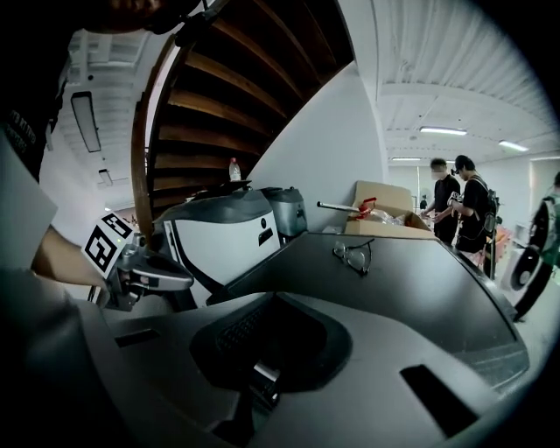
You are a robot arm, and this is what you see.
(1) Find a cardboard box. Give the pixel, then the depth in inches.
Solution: (387, 207), 39.9 inches
